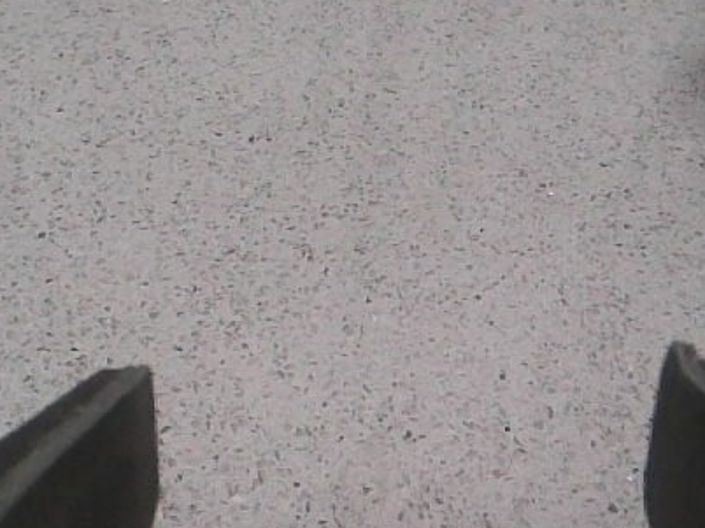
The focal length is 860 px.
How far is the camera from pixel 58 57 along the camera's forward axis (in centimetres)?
38.1

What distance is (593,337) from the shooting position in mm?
312

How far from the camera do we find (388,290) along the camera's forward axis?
31.9 centimetres

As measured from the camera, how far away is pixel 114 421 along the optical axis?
0.099 meters

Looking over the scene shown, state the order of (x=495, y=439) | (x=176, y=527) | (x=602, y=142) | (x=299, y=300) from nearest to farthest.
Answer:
(x=176, y=527)
(x=495, y=439)
(x=299, y=300)
(x=602, y=142)

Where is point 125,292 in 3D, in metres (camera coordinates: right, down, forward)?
(-0.080, 0.010, 0.311)

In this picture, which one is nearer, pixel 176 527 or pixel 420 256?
pixel 176 527

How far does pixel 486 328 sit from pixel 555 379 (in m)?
0.030

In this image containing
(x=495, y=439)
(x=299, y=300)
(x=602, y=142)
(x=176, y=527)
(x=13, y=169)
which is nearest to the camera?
(x=176, y=527)

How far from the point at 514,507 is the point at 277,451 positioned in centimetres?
7.7

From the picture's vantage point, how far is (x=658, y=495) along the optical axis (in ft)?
0.353

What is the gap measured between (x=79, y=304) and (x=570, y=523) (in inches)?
7.08

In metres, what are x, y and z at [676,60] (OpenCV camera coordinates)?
(0.159, -0.100, 0.411)

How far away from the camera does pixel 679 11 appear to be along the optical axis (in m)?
0.435

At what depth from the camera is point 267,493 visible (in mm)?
271

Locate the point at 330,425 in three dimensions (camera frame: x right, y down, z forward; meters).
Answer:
(-0.007, 0.053, 0.286)

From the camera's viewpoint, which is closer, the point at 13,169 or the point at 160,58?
the point at 13,169

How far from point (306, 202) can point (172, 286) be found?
0.205 feet

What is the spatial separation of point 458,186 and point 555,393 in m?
0.098

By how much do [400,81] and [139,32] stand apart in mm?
121

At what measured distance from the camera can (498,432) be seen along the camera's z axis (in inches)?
11.31

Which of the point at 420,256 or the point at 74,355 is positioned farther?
the point at 420,256

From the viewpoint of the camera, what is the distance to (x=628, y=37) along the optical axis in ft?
1.373
